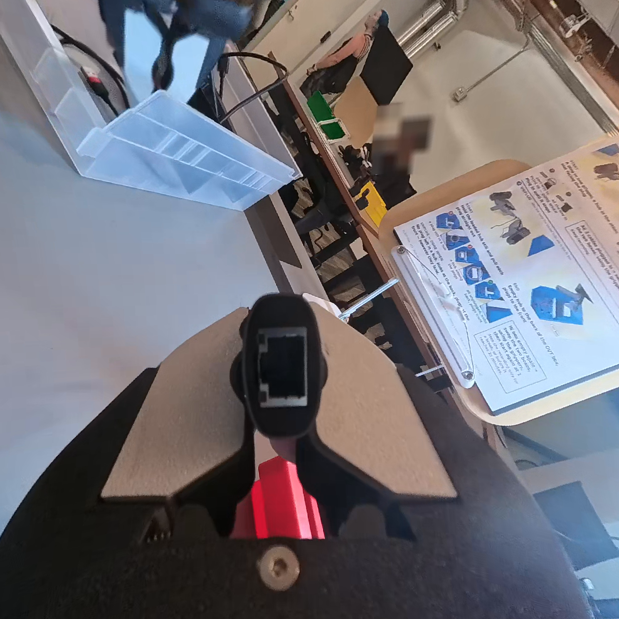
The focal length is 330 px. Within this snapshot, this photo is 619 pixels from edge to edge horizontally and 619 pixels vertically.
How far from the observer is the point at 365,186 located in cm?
199.1

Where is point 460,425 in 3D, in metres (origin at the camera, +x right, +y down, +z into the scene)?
(0.034, 0.027, 0.079)

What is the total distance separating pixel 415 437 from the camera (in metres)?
0.07

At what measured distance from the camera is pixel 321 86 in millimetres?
4480

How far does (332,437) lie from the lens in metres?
0.07

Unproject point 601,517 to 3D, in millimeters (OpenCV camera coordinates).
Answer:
(2961, 2149, 3572)

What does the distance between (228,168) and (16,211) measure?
206mm

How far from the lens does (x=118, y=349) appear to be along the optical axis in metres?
0.21

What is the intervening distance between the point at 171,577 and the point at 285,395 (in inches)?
1.30

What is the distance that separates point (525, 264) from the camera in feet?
1.60

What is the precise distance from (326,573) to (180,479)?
3.2 cm

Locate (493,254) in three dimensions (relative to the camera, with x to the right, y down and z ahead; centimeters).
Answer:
(24.9, -7.2, 49.4)

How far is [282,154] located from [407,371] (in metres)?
0.45

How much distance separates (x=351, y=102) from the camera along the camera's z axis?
6.842ft

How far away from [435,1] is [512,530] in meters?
6.21

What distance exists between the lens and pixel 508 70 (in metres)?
4.39

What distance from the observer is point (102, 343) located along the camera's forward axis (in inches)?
8.05

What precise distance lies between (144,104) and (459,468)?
0.27 meters
